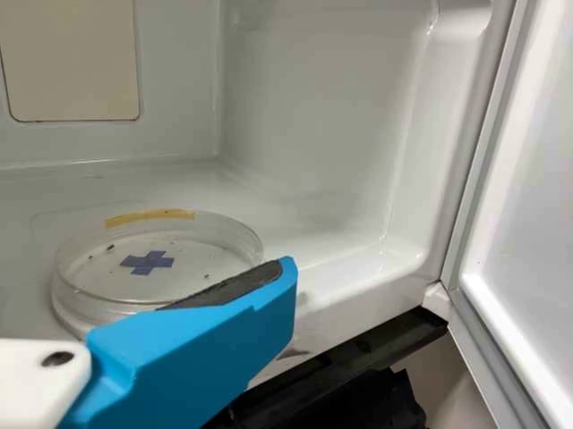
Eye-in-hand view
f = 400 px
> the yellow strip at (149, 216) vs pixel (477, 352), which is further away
yellow strip at (149, 216)
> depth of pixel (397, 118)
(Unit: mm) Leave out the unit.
240
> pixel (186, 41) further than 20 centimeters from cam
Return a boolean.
True
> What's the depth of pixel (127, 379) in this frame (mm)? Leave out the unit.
63
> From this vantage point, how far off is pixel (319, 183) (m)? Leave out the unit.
0.296
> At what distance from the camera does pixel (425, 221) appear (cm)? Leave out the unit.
23.6
